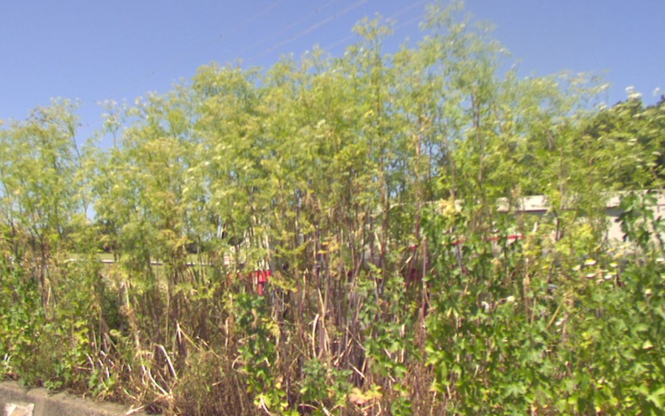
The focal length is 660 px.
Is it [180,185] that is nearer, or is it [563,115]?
[563,115]

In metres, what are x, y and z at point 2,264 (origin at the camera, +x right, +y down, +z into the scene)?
(-2.44, 0.40, 4.59)

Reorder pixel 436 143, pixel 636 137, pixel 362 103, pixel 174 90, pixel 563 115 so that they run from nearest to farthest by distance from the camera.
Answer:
pixel 636 137 → pixel 563 115 → pixel 362 103 → pixel 436 143 → pixel 174 90

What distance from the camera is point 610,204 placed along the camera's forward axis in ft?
8.38

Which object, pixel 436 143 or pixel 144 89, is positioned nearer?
pixel 436 143

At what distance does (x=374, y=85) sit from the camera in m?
3.22

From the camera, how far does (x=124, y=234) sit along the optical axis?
3.16 m

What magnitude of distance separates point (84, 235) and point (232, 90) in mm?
1234

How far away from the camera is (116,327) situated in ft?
13.8

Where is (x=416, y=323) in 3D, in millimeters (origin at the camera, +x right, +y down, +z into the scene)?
(392, 536, 3189)

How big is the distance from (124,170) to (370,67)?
1307mm

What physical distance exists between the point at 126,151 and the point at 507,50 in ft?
6.38

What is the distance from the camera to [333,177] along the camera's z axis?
2922 mm

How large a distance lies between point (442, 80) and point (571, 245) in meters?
0.98

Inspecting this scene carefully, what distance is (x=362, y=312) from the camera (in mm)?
2931

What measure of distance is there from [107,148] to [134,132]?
75 cm

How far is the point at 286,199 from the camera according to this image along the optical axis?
9.56 feet

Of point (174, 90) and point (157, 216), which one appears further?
point (174, 90)

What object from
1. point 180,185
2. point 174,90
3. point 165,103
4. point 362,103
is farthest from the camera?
point 165,103

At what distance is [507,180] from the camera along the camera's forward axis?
259cm

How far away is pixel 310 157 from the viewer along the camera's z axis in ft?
10.4

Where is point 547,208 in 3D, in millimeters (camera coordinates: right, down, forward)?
(865, 4, 2851)

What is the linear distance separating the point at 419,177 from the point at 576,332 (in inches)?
42.9
